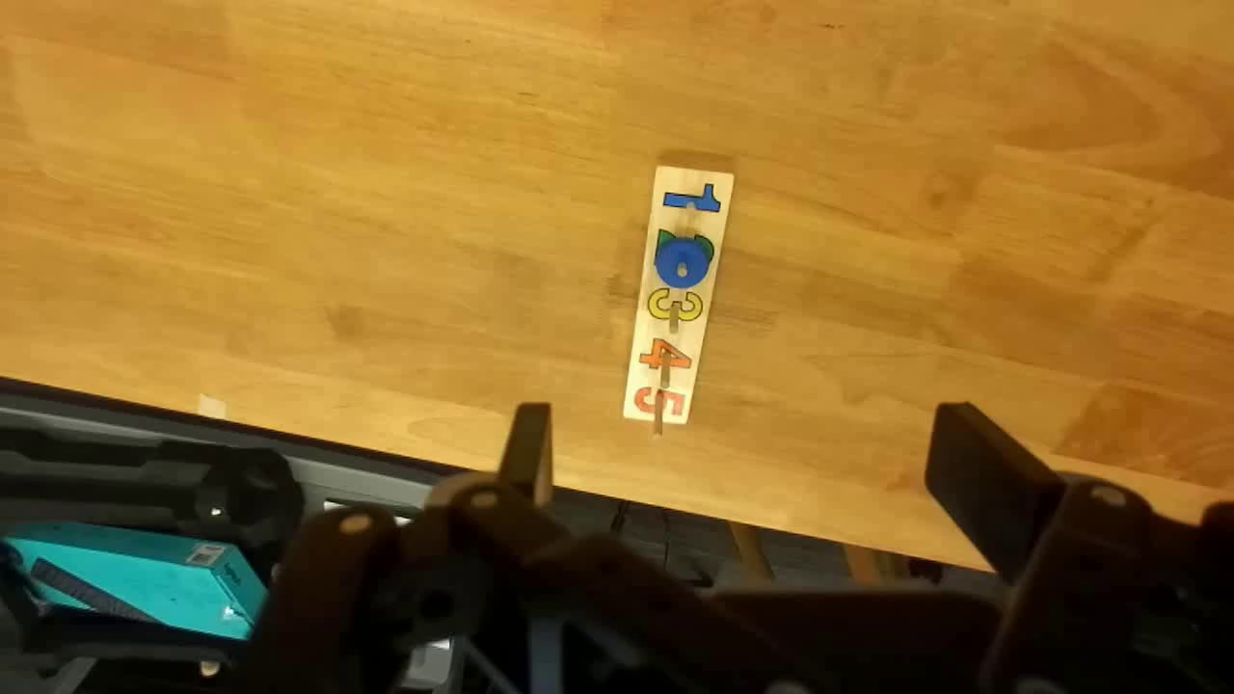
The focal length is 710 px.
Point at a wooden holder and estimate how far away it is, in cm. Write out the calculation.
Pixel: (688, 333)
Edge pixels: (640, 294), (710, 305)
Span in the image = sqrt((710 - 640)**2 + (305 - 294)**2) = 71 px
True span ~ 5.4 cm
Depth = focal length * true span / span in the image = 710 * 5.4 / 71 = 54.0 cm
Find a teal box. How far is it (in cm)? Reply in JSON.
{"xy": [145, 574], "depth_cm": 101.0}
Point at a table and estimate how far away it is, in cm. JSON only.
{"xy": [385, 241], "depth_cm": 53.4}
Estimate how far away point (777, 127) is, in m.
0.470
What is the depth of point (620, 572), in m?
0.089
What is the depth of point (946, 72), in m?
0.445
